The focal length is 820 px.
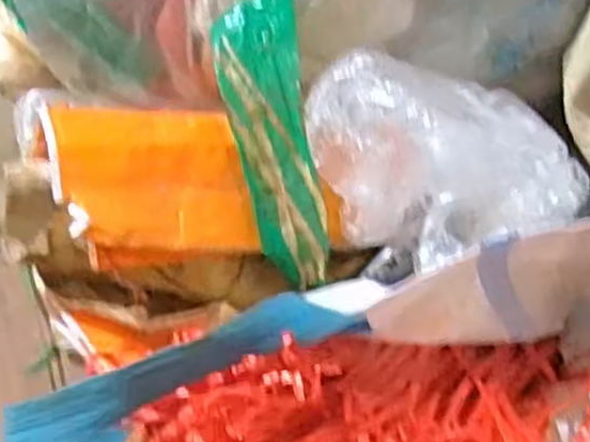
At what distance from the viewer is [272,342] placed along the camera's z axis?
370mm

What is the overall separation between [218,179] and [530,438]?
0.211m

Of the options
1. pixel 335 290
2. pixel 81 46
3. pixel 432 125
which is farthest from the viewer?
pixel 81 46

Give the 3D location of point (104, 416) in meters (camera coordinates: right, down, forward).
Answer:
(-0.085, 0.088, 0.365)

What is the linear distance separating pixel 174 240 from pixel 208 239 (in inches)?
0.80

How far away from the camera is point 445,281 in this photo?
0.430 metres

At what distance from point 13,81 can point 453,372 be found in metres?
0.422

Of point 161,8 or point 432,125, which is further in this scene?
point 161,8

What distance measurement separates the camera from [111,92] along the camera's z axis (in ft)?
1.774

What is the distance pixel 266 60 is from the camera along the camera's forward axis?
46.6cm

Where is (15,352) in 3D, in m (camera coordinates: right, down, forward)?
(-0.203, 0.096, 0.592)

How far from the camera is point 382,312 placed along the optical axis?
1.372 ft

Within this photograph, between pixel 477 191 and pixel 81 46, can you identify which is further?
pixel 81 46

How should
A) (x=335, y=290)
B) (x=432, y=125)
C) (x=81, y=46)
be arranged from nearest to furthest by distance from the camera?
1. (x=432, y=125)
2. (x=335, y=290)
3. (x=81, y=46)

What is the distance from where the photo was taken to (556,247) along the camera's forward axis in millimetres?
469

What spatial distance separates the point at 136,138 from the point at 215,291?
9.8 centimetres

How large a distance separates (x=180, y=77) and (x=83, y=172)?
4.81 inches

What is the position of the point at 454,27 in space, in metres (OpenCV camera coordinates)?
(0.099, -0.120, 0.513)

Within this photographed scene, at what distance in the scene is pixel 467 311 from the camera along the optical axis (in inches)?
17.66

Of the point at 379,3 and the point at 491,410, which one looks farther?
the point at 379,3

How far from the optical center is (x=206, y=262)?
1.523 ft

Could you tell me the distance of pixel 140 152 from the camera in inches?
17.26

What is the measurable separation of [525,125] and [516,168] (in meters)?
0.027
